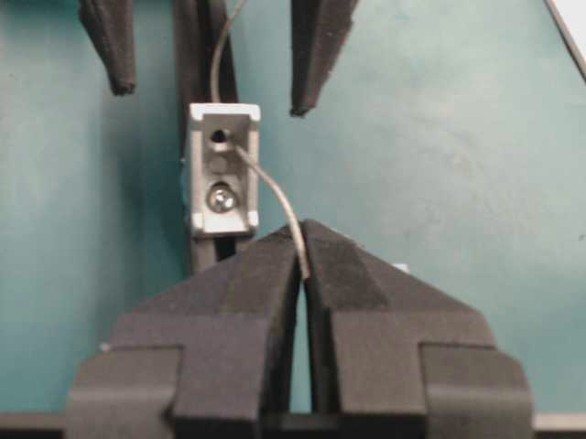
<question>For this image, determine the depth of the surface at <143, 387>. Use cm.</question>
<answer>8.9 centimetres</answer>
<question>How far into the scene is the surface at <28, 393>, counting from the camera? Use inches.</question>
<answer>6.7 inches</answer>
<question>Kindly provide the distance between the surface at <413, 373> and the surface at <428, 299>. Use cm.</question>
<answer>1.9 centimetres</answer>
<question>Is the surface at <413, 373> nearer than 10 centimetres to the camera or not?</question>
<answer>yes</answer>
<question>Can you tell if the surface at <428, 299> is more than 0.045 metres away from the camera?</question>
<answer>yes</answer>
